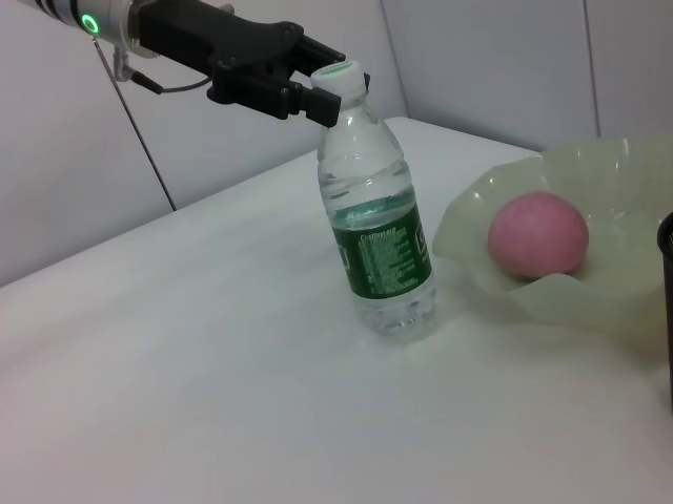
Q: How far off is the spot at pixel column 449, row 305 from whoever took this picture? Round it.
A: Close to 47 cm.
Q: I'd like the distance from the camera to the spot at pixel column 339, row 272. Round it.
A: The spot at pixel column 339, row 272 sits about 56 cm away.
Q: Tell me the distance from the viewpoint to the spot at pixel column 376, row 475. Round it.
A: Its depth is about 35 cm.
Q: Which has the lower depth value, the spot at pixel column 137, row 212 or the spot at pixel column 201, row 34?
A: The spot at pixel column 201, row 34, by the look of it.
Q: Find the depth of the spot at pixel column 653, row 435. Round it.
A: The depth is 32 cm.
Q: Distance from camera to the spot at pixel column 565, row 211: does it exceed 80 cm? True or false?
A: false
